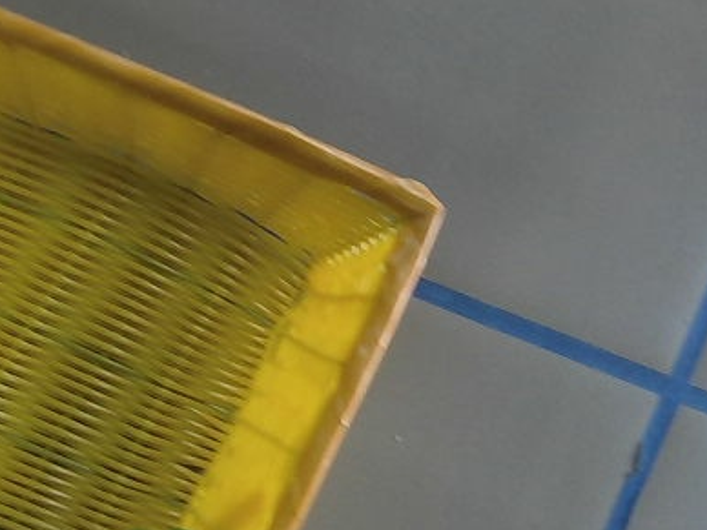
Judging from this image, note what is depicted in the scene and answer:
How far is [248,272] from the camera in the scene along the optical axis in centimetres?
37.6

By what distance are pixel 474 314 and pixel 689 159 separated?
0.405 ft

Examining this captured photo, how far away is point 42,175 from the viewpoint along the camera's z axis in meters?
0.370

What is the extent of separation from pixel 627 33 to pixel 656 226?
0.295 feet

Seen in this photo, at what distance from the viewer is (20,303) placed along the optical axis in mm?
366

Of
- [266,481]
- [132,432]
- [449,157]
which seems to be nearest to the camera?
[266,481]

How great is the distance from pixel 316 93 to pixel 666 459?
23.5cm

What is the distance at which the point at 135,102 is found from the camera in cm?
33.0

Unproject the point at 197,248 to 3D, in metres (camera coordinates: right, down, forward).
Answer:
(-0.070, -0.007, 0.375)

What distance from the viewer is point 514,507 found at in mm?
388

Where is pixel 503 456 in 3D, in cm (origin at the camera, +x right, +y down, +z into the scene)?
(6.9, 8.9, 38.8)

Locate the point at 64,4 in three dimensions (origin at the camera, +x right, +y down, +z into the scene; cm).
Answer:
(-13.1, -11.7, 38.4)

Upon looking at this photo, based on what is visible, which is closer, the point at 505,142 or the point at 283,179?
the point at 283,179

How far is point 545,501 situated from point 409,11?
234mm

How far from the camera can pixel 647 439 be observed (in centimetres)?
39.5

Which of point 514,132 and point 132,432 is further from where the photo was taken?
point 514,132

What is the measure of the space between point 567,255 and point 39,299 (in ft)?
0.788

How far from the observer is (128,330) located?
37.1 cm

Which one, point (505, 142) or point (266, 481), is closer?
point (266, 481)

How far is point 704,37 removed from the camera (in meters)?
0.407

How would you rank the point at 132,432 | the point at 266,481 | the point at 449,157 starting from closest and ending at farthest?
1. the point at 266,481
2. the point at 132,432
3. the point at 449,157

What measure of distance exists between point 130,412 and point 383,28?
209 mm

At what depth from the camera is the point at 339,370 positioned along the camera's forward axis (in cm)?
32.6
